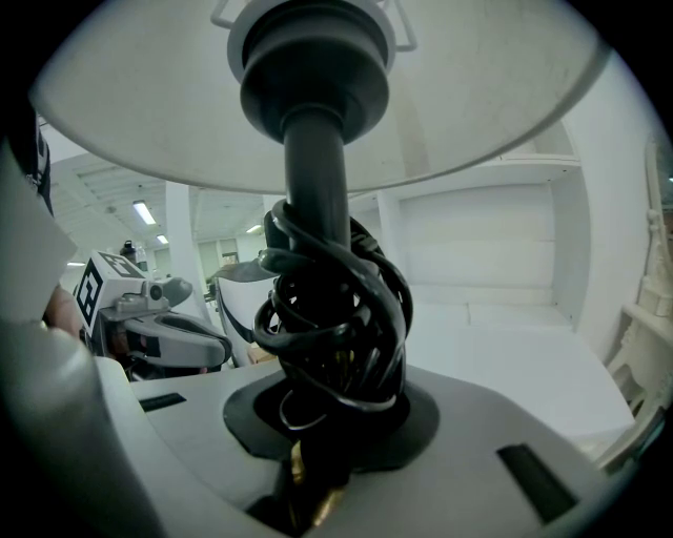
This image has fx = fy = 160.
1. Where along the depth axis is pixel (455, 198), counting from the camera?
It's 55.3 centimeters away.
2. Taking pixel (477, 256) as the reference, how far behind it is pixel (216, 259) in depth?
356.1 centimeters, approximately.
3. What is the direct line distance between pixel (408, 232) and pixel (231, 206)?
They're about 391.9 centimeters apart.
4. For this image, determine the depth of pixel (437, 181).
About 45.3 centimeters from the camera.
